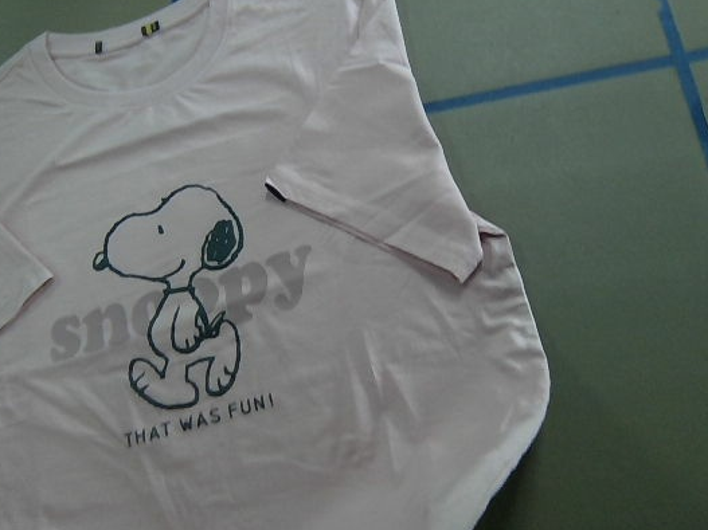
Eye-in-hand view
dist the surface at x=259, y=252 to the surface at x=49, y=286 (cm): 17.3
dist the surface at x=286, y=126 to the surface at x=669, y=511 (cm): 38.6
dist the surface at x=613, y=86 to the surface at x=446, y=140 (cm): 13.1
